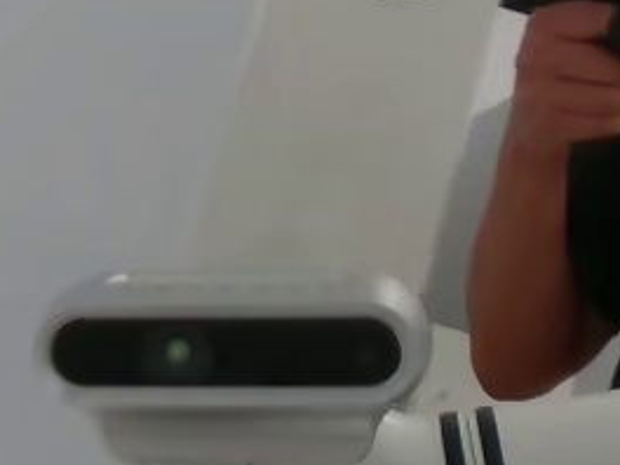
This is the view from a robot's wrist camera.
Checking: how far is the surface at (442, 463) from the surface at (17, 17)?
The distance is about 12.4 in.
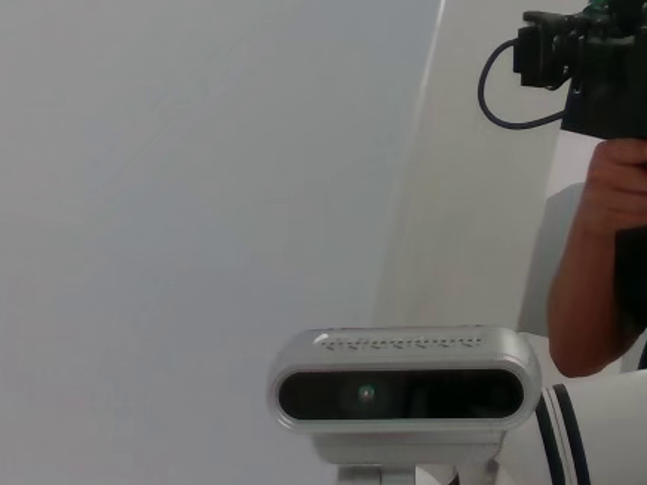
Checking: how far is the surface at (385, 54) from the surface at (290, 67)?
The distance is about 3.0 in.
